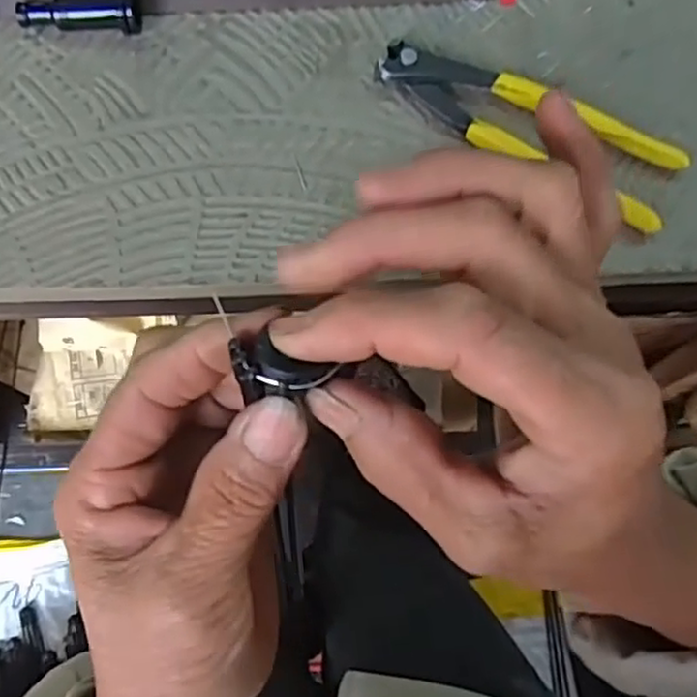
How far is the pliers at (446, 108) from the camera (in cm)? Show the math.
Opposite edges: (375, 79), (664, 223)
Real size parallel to the image plane ≈ 16.9 cm
Size in pixels = √((664 − 375)² + (223 − 79)²) = 323 px
Focal length ≈ 700 px
Distance = focal length × real size ÷ size in pixels = 700 × 16.9 ÷ 323 = 36.6 cm
